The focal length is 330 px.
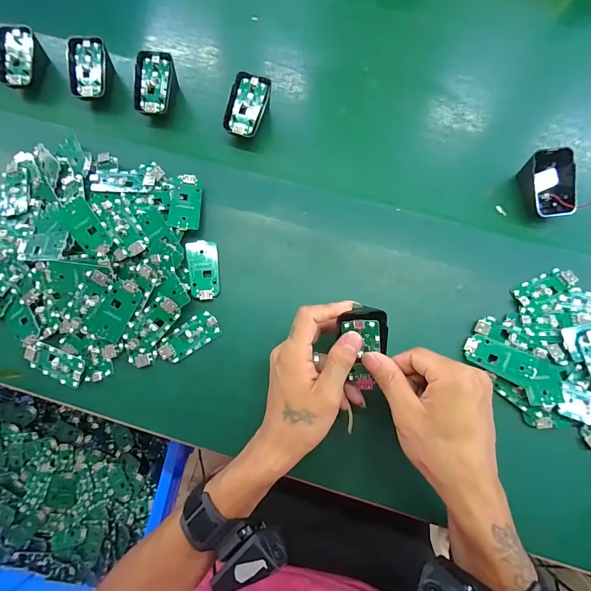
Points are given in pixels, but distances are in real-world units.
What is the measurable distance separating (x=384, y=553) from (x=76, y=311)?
42.0 cm

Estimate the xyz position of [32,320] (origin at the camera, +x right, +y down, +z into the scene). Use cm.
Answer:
(-27.4, 2.6, 34.5)

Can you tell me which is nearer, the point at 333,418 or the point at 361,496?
the point at 333,418

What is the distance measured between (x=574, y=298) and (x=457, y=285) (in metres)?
0.12

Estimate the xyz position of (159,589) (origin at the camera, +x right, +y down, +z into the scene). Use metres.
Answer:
(-0.114, 0.247, 0.278)

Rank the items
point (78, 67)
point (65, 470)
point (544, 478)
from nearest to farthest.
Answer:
point (544, 478), point (78, 67), point (65, 470)

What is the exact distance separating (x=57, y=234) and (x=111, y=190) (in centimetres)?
6.9

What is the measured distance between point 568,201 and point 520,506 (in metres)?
0.31

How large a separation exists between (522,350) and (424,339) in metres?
0.09

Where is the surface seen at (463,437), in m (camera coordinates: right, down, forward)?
(0.115, 0.098, 0.227)

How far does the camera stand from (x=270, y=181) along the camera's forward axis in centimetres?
38.2

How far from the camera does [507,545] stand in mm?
227

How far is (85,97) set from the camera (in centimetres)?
40.1

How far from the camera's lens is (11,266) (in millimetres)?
347

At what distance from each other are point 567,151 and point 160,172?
0.44 meters

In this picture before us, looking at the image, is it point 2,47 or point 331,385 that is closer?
point 331,385

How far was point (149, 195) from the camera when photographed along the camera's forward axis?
0.36 meters

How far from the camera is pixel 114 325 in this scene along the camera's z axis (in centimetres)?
33.0

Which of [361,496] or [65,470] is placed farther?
[65,470]

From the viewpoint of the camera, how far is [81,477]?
626mm

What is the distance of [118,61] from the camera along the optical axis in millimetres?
435

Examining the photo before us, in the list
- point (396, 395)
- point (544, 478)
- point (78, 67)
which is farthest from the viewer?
point (78, 67)

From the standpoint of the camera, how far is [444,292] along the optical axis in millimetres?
347
